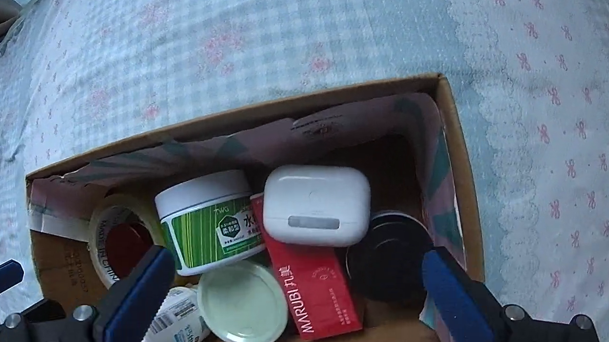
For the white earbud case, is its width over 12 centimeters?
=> No
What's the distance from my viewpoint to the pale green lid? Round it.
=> 18 centimeters
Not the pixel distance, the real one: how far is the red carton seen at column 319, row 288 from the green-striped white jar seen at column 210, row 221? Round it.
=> 8 centimeters
